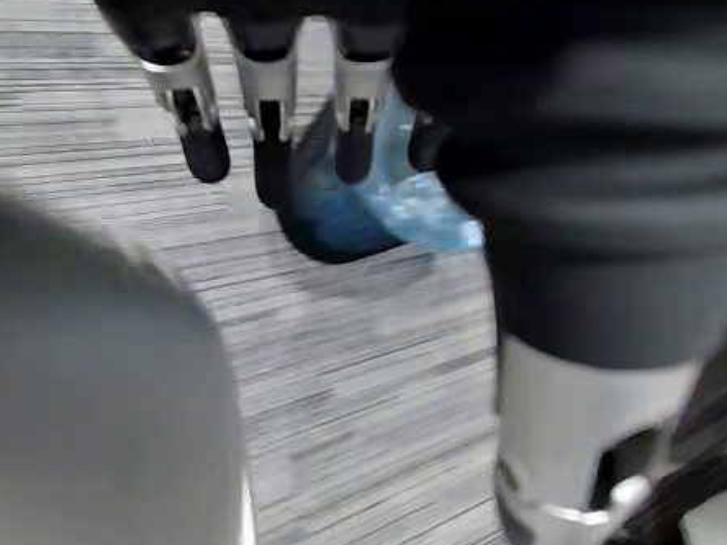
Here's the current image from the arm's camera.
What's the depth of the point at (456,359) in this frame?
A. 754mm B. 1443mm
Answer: A. 754mm
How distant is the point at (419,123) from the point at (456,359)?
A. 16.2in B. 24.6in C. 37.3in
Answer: B. 24.6in
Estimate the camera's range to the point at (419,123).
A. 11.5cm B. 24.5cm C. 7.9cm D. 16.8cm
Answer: D. 16.8cm
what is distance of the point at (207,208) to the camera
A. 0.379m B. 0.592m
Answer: B. 0.592m
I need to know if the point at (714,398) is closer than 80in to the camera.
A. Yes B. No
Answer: A. Yes
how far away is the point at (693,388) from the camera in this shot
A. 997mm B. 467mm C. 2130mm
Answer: A. 997mm
